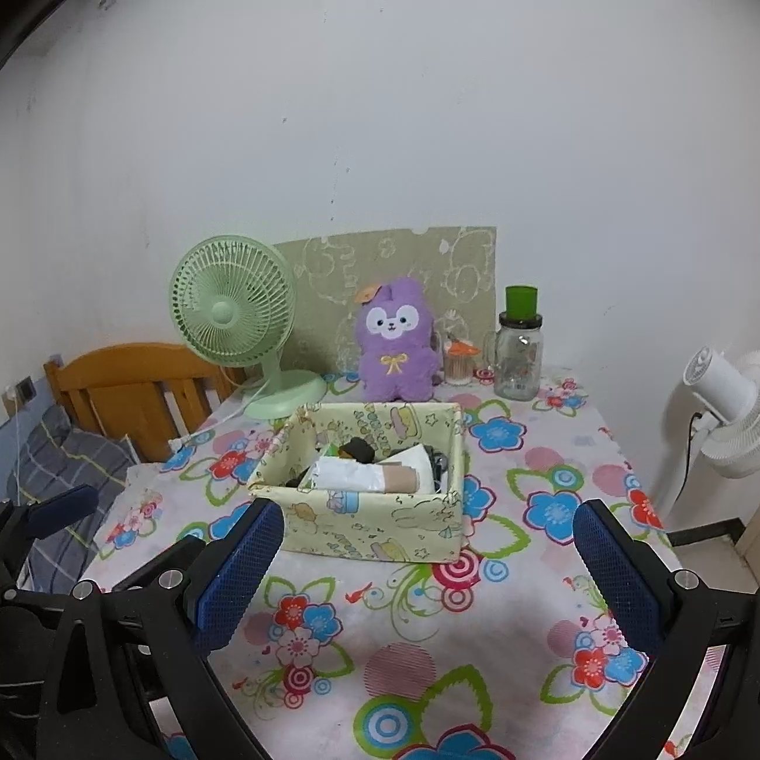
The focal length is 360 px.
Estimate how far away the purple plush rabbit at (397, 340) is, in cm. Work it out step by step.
Actual size ≈ 12.3 cm
Opposite edges: (359, 343), (430, 338)
Size in pixels = √((430 - 359)² + (343 - 338)²) = 71 px
Depth = focal length × actual size / size in pixels = 360 × 12.3 / 71 = 62.4 cm
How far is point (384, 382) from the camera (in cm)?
59.6
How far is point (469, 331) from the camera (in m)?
0.694
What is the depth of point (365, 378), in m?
0.612
